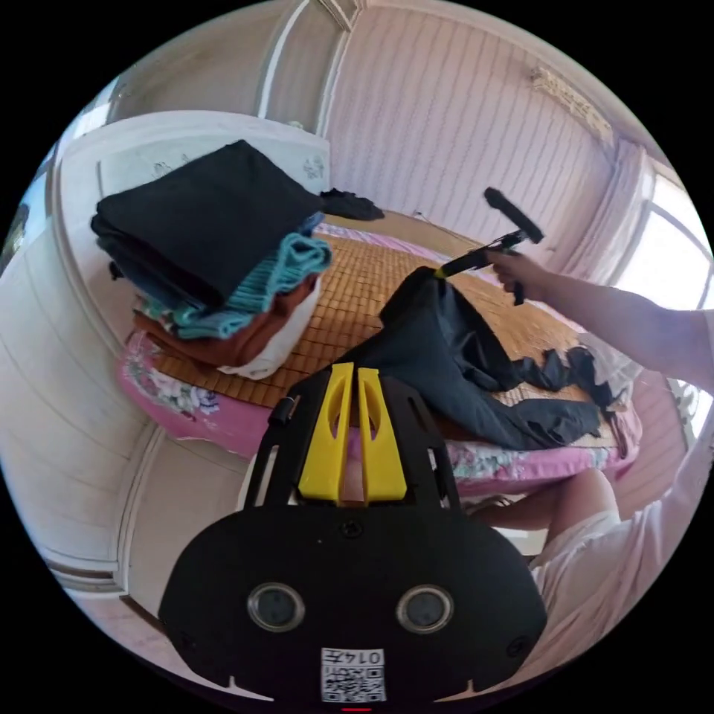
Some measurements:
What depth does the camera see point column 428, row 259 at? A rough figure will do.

107 cm

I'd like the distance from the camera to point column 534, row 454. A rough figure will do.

42 cm

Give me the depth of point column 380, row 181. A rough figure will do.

166 cm

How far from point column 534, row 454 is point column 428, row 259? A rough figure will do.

106 cm

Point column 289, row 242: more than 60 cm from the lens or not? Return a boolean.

False

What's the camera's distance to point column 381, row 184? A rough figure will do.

169 cm

